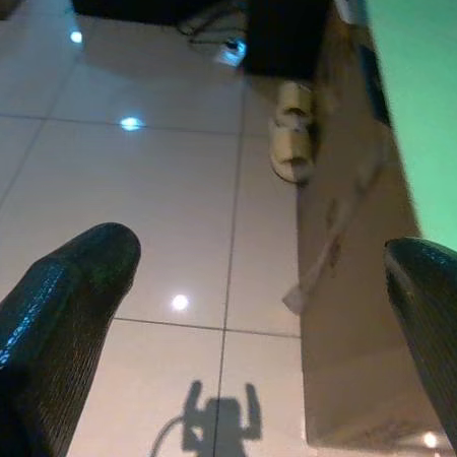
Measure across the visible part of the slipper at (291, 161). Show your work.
Real span ≈ 13.6 cm
Edge pixels: (291, 127), (291, 182)
Span in the image = 182 - 127 = 55 px
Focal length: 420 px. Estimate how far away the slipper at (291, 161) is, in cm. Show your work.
Distance from the camera = focal length × real span / span in the image = 420 × 13.6 / 55 = 103.9 cm
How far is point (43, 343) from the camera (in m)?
0.061
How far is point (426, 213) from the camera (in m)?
0.272
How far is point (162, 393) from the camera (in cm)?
73.8
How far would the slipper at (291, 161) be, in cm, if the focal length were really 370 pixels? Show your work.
Distance from the camera = focal length × real span / span in the image = 370 × 13.6 / 55 = 91.5 cm
